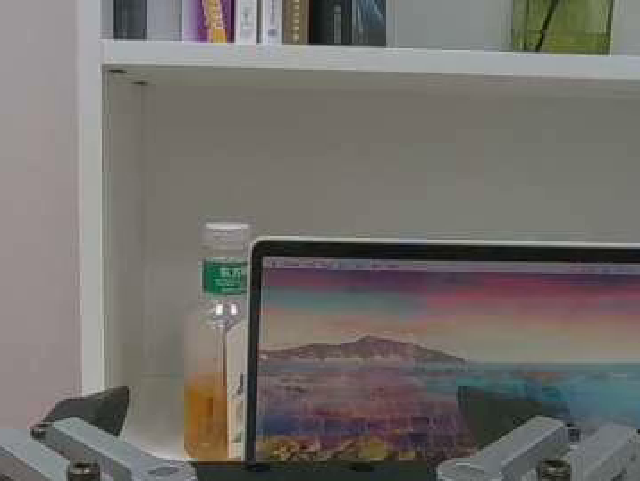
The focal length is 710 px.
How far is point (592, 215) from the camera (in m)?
0.790
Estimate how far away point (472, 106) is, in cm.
76.7
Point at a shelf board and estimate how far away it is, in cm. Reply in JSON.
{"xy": [158, 63], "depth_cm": 52.2}
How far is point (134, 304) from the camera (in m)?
0.718
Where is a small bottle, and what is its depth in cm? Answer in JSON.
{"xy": [560, 18], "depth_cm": 71.8}
